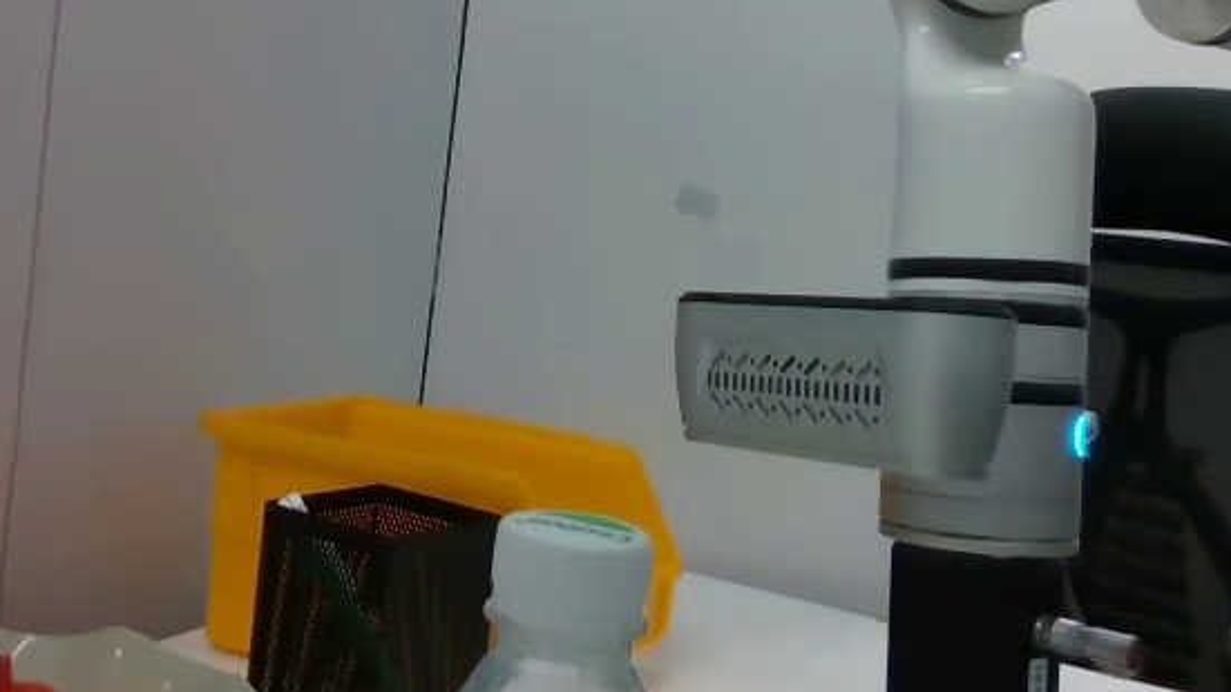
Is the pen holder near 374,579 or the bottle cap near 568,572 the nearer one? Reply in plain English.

Of the bottle cap near 568,572 and the pen holder near 374,579, the one nearer the lens is the bottle cap.

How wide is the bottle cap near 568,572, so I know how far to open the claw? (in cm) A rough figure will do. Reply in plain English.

To fit around the bottle cap near 568,572, the fingers should spread 3 cm.

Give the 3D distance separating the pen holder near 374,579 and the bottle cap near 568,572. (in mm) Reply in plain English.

Measured point to point, the pen holder near 374,579 and the bottle cap near 568,572 are 278 mm apart.

